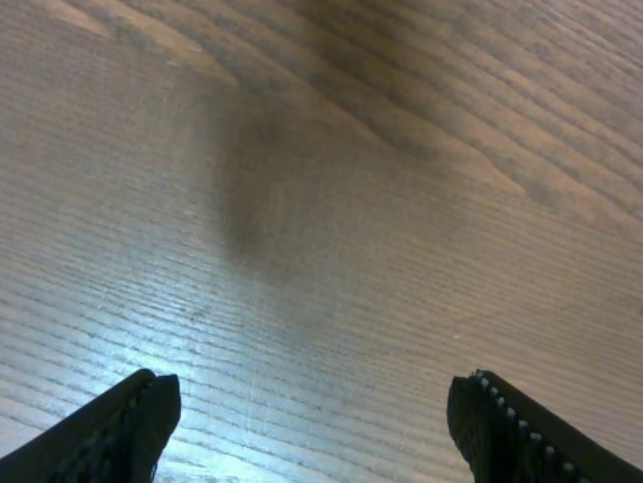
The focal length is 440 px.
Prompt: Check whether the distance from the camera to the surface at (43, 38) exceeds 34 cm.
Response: No

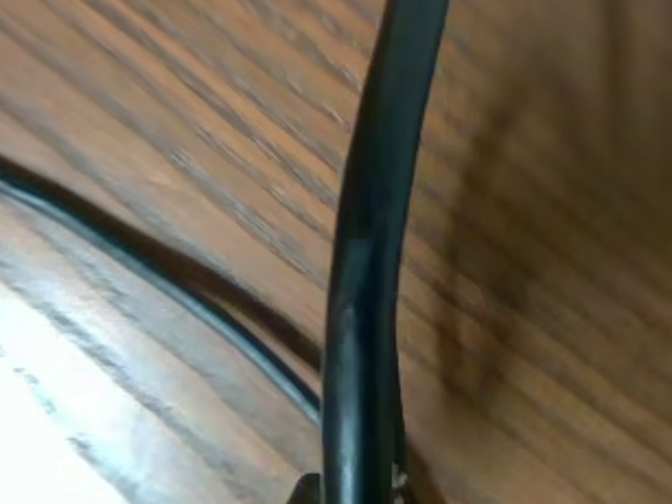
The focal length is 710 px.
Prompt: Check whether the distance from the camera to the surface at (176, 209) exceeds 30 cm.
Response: No

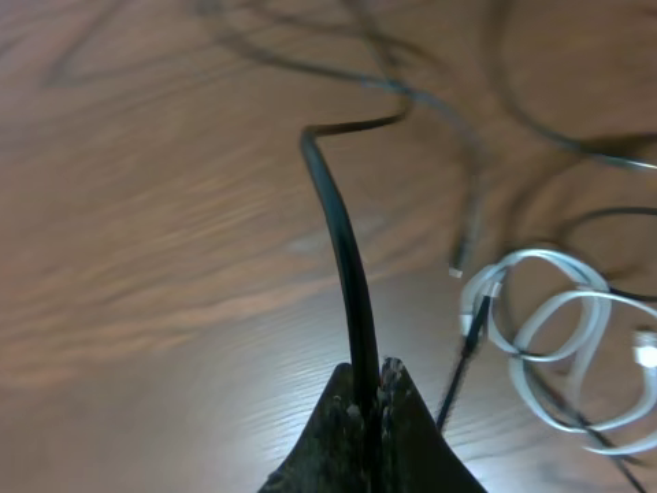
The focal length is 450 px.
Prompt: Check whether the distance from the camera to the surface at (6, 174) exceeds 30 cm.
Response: Yes

